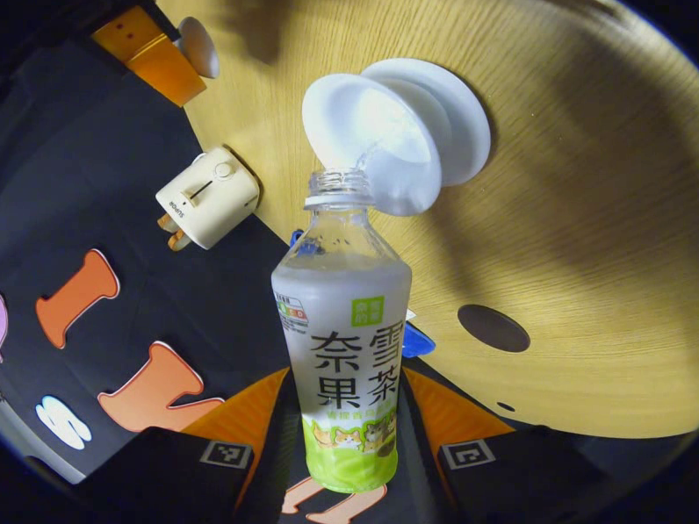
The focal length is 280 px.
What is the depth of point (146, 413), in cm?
41.6
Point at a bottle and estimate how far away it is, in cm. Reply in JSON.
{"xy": [340, 276], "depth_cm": 10.0}
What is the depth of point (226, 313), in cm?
57.2
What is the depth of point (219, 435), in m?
0.08
